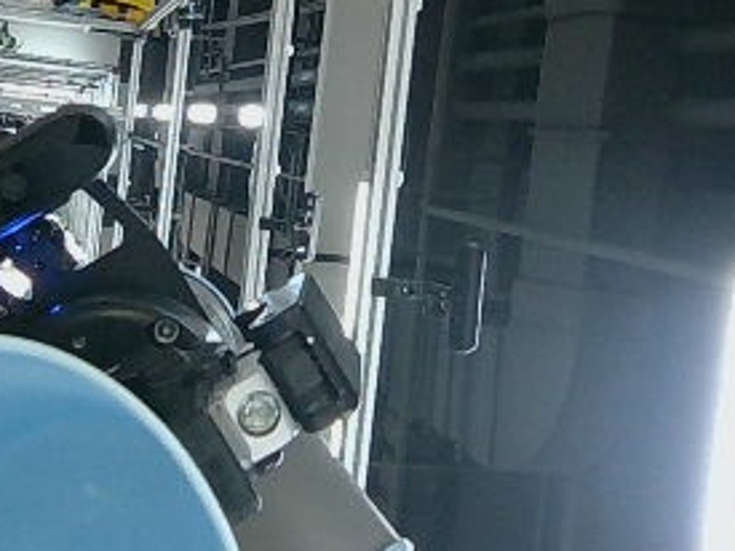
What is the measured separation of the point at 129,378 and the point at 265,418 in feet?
0.171

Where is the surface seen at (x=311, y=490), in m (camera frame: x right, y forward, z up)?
(-0.022, 0.475, -0.080)

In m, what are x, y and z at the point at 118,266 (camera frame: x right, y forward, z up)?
(-0.074, 0.366, 0.002)

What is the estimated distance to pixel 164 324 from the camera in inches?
13.19

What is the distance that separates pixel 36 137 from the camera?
0.349m

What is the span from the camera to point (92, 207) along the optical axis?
14.37 inches

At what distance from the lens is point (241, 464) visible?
29.3 centimetres

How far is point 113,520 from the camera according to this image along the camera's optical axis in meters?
0.234

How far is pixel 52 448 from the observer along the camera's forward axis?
23.3cm

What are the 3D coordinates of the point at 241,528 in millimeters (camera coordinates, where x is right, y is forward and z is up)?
(-47, 464, -93)

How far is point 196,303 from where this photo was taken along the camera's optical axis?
1.202 feet

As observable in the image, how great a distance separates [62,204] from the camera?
35.6cm

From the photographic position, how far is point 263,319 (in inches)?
12.43
